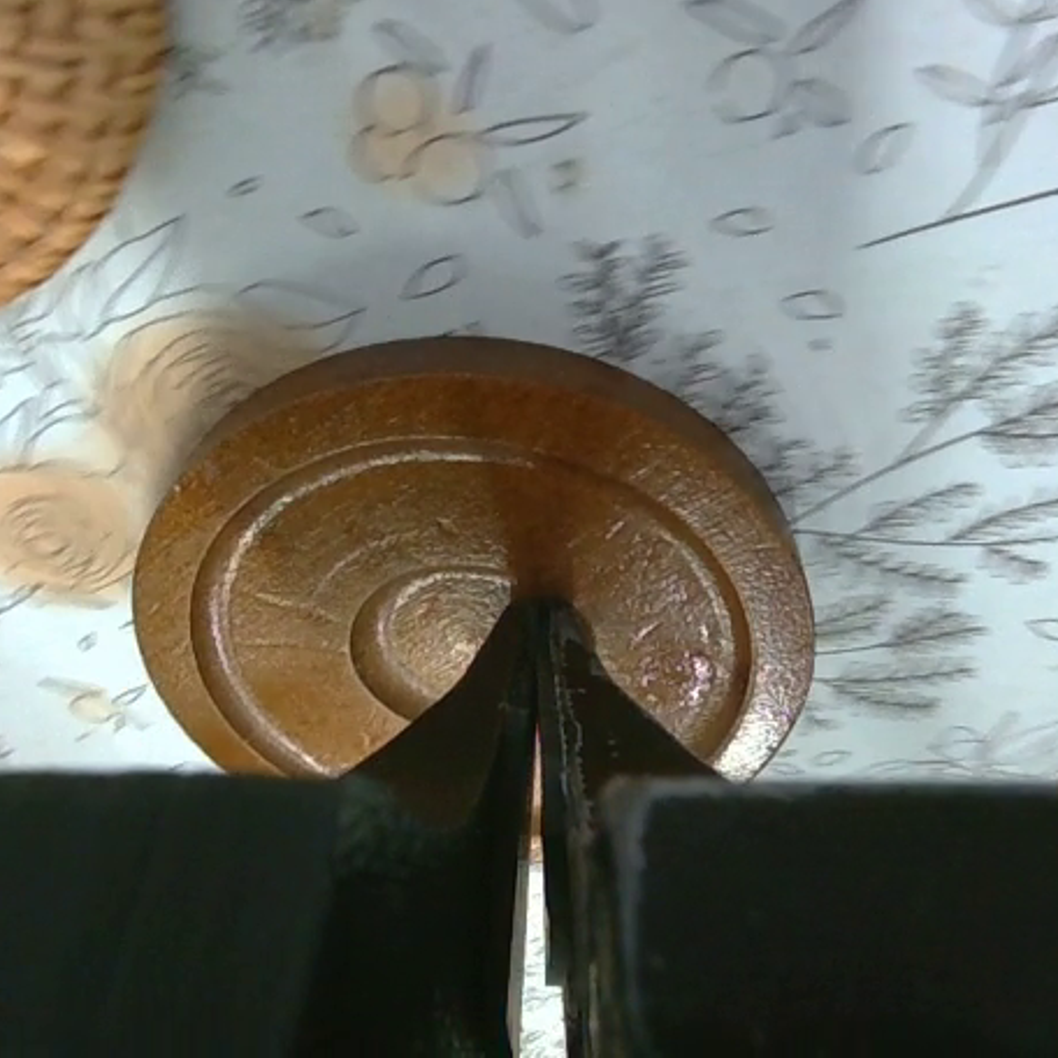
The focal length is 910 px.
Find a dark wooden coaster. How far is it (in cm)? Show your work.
Position in the image: (346, 534)
Edges: (140, 554), (797, 561)
Apparent size = √((797 − 140)² + (561 − 554)²) = 657 px
True size ≈ 10.1 cm
Depth = focal length × true size ÷ apparent size = 910 × 10.1 ÷ 657 = 14.0 cm
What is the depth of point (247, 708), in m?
0.160
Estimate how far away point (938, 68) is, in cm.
10.2
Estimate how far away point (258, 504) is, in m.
0.135
